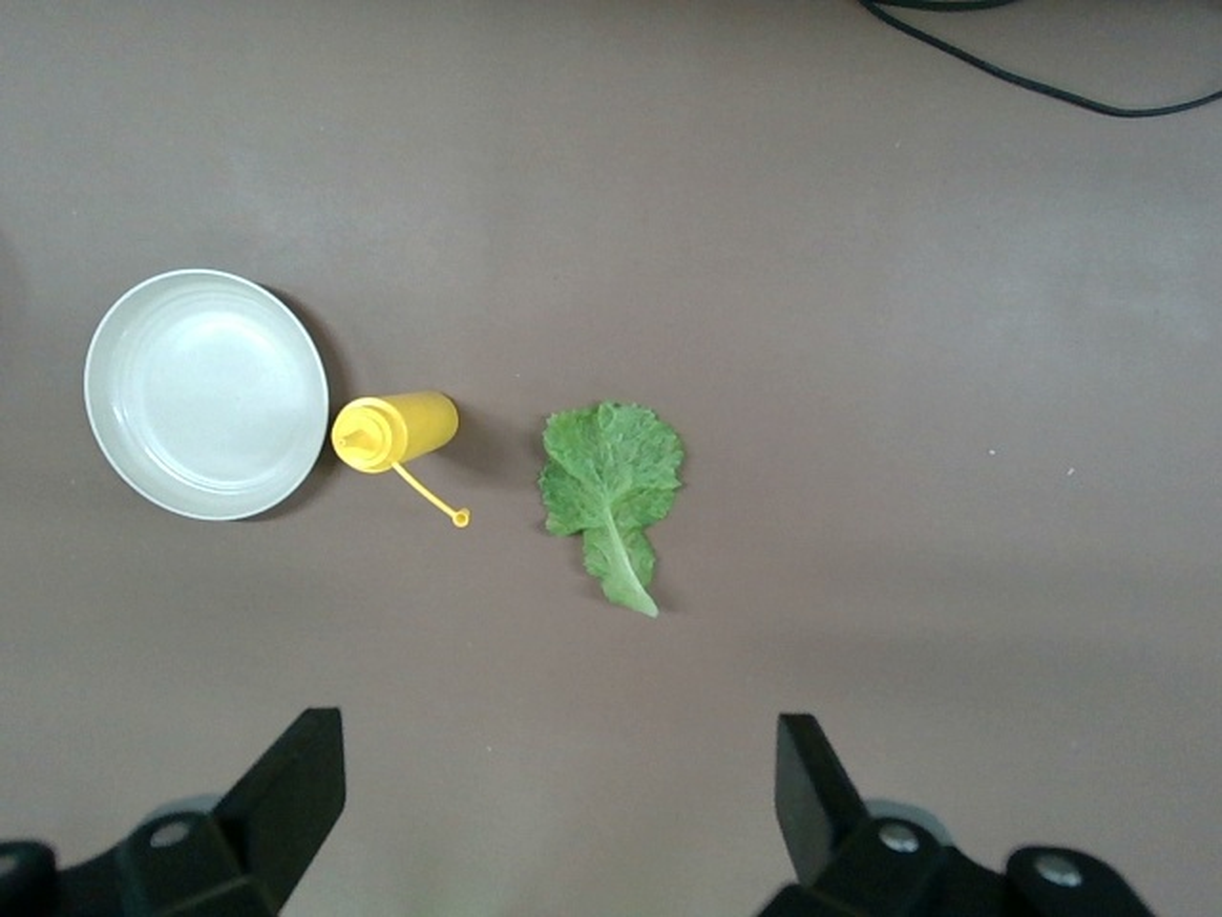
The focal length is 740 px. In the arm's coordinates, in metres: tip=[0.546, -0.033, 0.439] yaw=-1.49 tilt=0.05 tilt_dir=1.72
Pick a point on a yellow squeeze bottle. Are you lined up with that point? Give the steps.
Yellow squeeze bottle: at (388, 430)
Spot straight below the gripper: (623, 473)
Error right in the picture ≈ -0.144 m
Error up in the picture ≈ 0.044 m
Picture right, in the arm's axes = (cos(yaw), sin(yaw)) = (cos(-1.49), sin(-1.49)) = (0.081, -0.997)
Picture up, in the arm's axes = (-sin(yaw), cos(yaw)) = (0.997, 0.081)
Move = error right · picture right + error up · picture up = -0.144 · (0.081, -0.997) + 0.044 · (0.997, 0.081) = (0.032, 0.147) m
Goal = tip + move = (0.546, -0.033) + (0.032, 0.147) = (0.578, 0.114) m
Distance to move = √(0.032² + 0.147²) = 0.150 m
Lined up (within 0.02 m)? 0.150 ≥ 0.02, so no
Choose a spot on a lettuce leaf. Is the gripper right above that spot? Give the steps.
Lettuce leaf: at (608, 482)
Spot straight below the gripper: (623, 473)
Error right in the picture ≈ -0.012 m
Error up in the picture ≈ -0.007 m
Picture right, in the arm's axes = (cos(yaw), sin(yaw)) = (cos(-1.49), sin(-1.49)) = (0.081, -0.997)
Picture up, in the arm's axes = (-sin(yaw), cos(yaw)) = (0.997, 0.081)
Move = error right · picture right + error up · picture up = -0.012 · (0.081, -0.997) + (-0.007) · (0.997, 0.081) = (-0.008, 0.011) m
Goal = tip + move = (0.546, -0.033) + (-0.008, 0.011) = (0.538, -0.022) m
Distance to move = √((-0.008)² + 0.011²) = 0.014 m
Lined up (within 0.02 m)? 0.014 < 0.02, so yes
